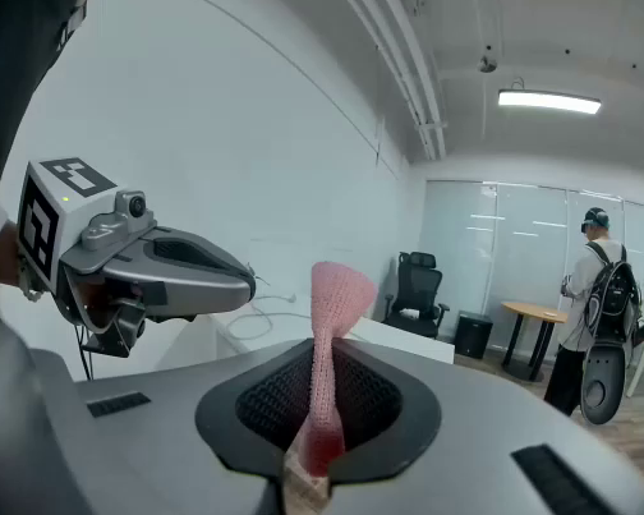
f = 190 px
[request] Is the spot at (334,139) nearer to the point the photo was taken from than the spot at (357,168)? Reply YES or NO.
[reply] YES.
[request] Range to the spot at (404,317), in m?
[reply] It's roughly 2.05 meters from the lens.
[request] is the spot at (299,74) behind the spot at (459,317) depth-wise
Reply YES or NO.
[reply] NO.
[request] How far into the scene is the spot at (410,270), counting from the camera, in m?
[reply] I'd estimate 2.26 meters.
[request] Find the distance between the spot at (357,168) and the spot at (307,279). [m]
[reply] approx 1.06 meters
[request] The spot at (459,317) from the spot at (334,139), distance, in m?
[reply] I'd say 2.45 meters.
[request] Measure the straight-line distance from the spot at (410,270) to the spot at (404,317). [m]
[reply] Best guess: 0.59 meters.
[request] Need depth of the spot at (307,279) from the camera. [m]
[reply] The spot at (307,279) sits about 1.32 meters away.
